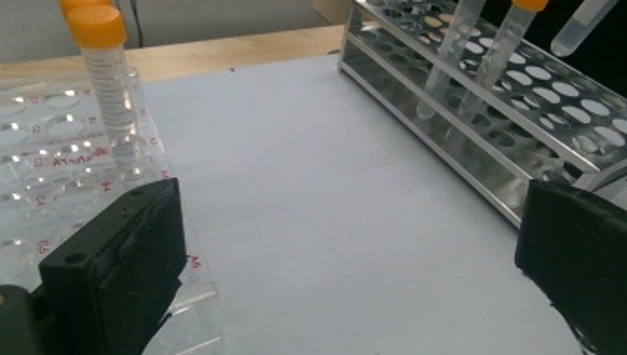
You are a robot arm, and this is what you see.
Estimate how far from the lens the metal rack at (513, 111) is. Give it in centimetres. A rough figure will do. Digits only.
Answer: 25
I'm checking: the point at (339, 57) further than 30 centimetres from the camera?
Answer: Yes.
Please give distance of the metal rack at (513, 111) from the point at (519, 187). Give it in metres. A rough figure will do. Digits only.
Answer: 0.06
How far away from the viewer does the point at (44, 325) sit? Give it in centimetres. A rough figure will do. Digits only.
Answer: 6
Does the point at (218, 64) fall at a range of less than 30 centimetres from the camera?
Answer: No.
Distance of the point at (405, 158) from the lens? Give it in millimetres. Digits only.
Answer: 318
